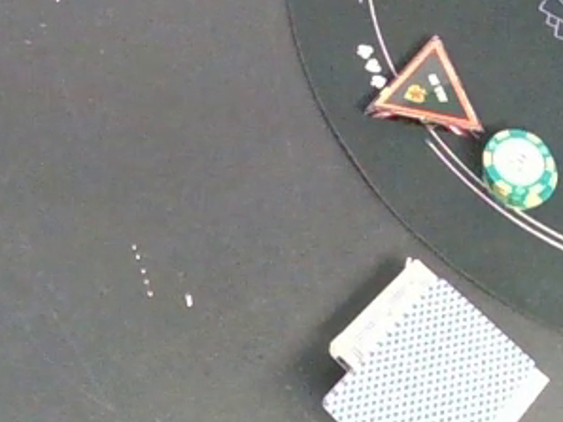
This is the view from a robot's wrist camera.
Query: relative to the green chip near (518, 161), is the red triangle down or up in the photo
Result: up
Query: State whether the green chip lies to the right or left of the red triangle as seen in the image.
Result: right
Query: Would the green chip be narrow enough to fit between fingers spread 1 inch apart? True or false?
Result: false
